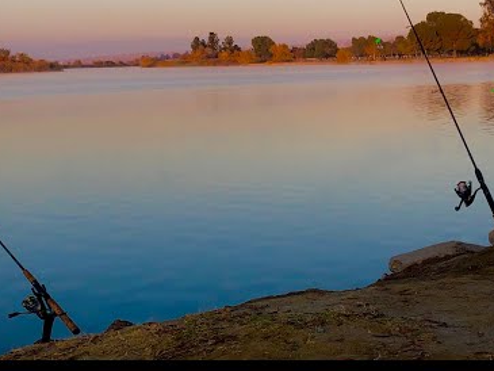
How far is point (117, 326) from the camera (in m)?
9.148
